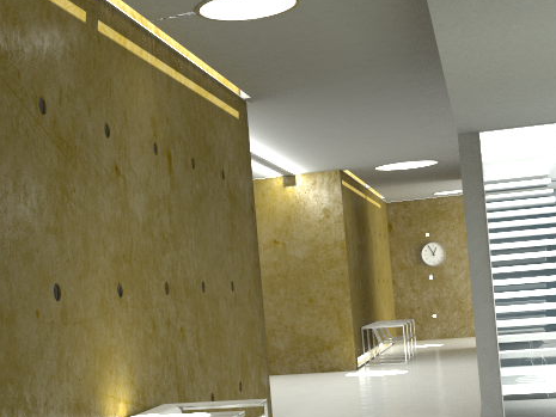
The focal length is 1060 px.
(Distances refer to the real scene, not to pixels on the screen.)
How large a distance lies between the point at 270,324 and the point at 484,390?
313 inches

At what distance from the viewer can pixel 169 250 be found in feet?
25.1

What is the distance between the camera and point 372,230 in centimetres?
2187

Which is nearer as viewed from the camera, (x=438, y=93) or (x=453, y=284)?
(x=438, y=93)

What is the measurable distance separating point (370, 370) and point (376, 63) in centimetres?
846

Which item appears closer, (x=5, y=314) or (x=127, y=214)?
(x=5, y=314)

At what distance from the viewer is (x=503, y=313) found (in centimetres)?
1000

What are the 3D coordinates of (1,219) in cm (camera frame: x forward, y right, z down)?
(497, -132, 5)

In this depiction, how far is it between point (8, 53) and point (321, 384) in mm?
10776

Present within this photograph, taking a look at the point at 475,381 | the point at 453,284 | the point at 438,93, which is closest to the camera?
the point at 438,93

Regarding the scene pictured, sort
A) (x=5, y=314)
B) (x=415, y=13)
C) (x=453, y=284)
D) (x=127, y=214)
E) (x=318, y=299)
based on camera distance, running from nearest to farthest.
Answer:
(x=5, y=314)
(x=127, y=214)
(x=415, y=13)
(x=318, y=299)
(x=453, y=284)

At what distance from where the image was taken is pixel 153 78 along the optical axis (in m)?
7.70

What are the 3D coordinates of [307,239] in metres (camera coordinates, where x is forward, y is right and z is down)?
(17.63, 0.48, 0.52)

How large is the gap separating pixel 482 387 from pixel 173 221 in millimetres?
3765

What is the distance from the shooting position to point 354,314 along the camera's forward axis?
699 inches

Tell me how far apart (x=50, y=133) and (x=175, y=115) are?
8.34 feet

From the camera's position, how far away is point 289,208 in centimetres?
1772

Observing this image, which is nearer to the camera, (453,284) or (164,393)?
(164,393)

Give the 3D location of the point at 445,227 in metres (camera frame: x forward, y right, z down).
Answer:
(25.09, 3.85, 0.46)

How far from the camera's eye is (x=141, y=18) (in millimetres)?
7566

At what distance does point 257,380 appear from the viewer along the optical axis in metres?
10.1

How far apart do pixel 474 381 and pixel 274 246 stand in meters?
4.80

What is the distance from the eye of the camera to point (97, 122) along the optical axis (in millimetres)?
6433
